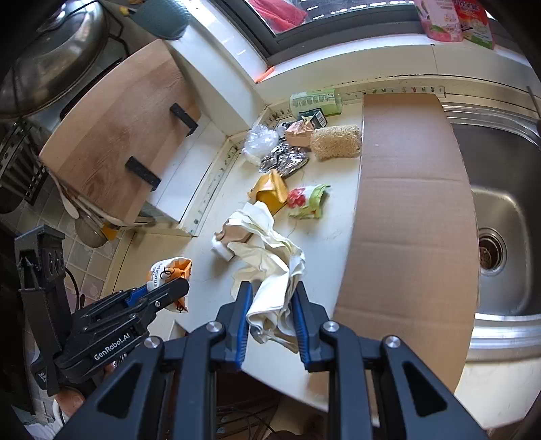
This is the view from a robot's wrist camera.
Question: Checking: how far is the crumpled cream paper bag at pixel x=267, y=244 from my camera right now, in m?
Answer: 0.122m

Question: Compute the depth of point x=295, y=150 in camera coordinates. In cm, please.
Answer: 34.6cm

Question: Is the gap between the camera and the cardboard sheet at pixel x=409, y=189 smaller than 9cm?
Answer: no

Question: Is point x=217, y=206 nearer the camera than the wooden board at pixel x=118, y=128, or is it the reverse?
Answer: the wooden board at pixel x=118, y=128

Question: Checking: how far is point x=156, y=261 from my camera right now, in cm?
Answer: 50.9cm

